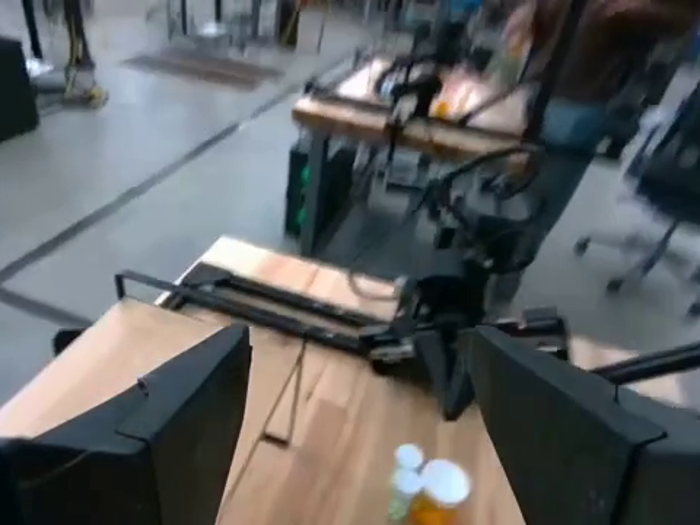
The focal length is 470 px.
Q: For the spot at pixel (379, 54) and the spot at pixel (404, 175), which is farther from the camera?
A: the spot at pixel (404, 175)
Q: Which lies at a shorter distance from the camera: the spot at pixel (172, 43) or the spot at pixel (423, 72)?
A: the spot at pixel (423, 72)
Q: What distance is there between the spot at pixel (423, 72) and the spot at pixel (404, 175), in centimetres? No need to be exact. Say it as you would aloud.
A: ninety-six centimetres
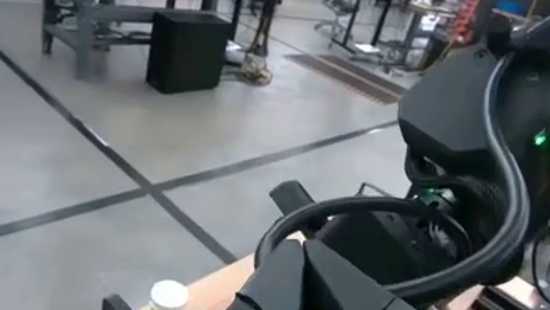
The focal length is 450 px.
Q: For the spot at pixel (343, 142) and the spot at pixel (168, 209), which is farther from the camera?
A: the spot at pixel (343, 142)
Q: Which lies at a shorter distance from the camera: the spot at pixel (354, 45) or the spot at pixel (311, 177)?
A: the spot at pixel (311, 177)
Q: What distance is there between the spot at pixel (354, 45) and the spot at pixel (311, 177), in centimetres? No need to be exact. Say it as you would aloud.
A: three hundred thirty-one centimetres
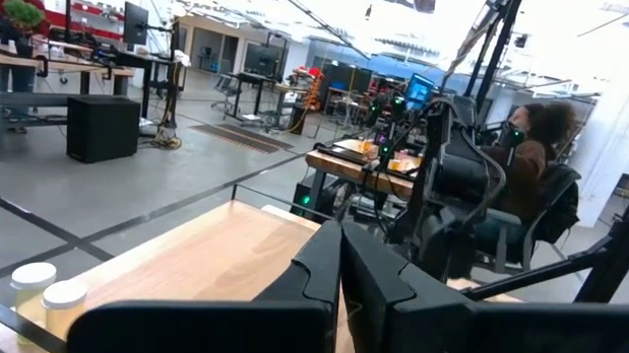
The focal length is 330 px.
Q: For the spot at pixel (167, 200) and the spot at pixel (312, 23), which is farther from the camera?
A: the spot at pixel (312, 23)
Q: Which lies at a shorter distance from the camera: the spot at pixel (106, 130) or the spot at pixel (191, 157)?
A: the spot at pixel (106, 130)
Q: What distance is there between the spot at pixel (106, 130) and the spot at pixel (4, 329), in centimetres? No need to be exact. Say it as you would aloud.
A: three hundred twenty-eight centimetres
